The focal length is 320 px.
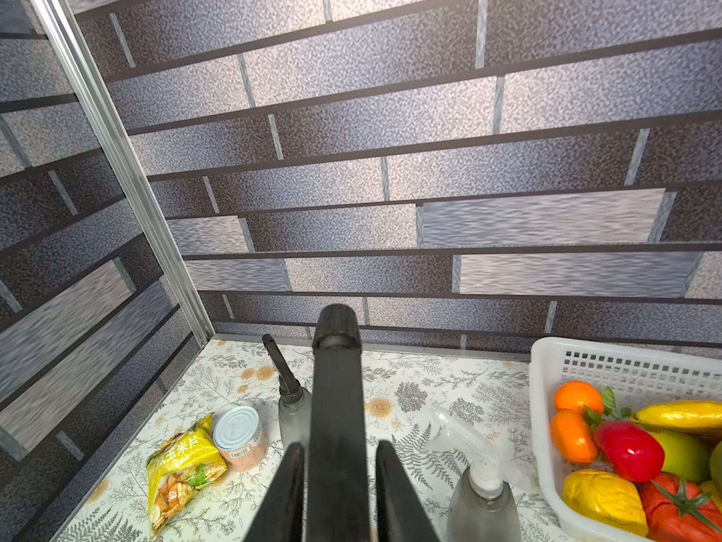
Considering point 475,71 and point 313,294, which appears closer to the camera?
point 475,71

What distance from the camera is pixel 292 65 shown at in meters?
0.498

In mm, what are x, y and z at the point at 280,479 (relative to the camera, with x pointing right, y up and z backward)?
(-20, -47, -75)

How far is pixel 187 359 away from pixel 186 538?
440 mm

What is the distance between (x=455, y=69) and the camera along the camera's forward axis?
47.3 cm

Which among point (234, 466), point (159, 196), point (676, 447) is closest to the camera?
point (676, 447)

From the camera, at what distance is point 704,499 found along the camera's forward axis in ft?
1.211

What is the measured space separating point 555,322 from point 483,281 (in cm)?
15.7

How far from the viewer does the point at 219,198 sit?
0.632 m

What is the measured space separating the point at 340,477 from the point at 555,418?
524 millimetres

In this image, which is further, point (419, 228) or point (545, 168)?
point (419, 228)

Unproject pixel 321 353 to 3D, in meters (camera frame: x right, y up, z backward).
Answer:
(-0.012, -0.023, -0.093)

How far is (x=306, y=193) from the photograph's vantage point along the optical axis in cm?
59.8

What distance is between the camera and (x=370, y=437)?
534 millimetres

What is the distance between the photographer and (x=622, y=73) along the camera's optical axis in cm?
44.6

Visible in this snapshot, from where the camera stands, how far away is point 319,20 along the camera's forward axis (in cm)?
46.6

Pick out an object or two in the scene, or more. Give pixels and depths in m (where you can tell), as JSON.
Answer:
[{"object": "translucent white nozzle", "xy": [486, 448], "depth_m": 0.298}, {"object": "black spray nozzle", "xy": [335, 367]}]

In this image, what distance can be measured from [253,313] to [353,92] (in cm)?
52.1
